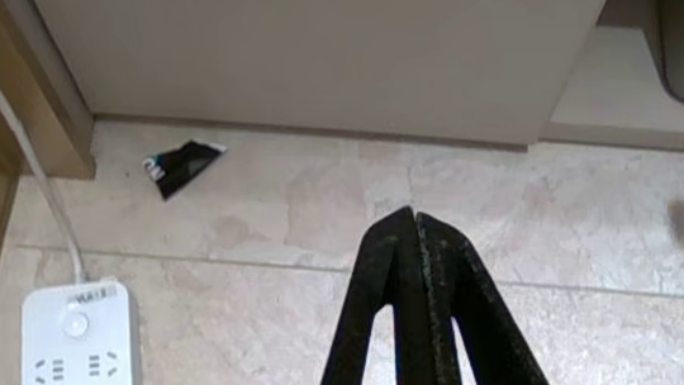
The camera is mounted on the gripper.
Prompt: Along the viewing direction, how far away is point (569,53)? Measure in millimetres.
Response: 617 millimeters.

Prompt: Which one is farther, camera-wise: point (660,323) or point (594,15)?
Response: Point (660,323).

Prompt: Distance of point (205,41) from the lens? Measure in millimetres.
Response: 637 millimeters.

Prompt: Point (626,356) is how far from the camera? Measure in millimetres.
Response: 680 millimeters.

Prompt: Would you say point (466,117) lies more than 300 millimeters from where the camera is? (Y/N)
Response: Y.

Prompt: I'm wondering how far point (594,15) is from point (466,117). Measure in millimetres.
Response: 157 millimeters.

